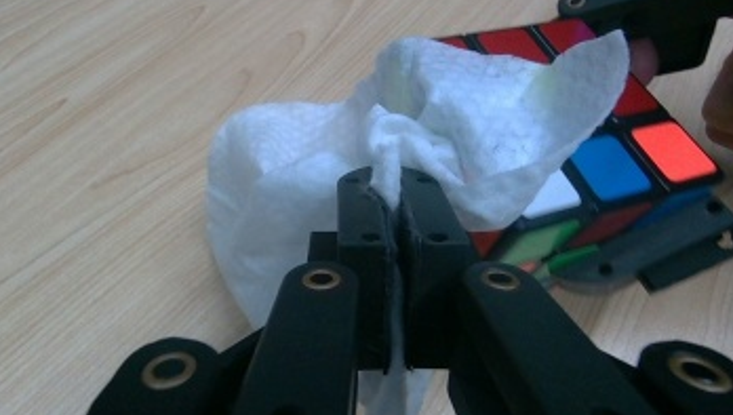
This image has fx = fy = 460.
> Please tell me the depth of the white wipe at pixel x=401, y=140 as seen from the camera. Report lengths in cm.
9.4 cm
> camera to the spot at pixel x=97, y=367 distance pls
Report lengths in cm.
15.8 cm
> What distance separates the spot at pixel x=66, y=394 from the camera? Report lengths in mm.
153 mm
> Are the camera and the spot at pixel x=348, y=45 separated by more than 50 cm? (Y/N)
N
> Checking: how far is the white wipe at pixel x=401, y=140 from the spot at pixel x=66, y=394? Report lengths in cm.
14.8 cm
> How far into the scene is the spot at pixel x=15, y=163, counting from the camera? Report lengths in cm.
20.0 cm
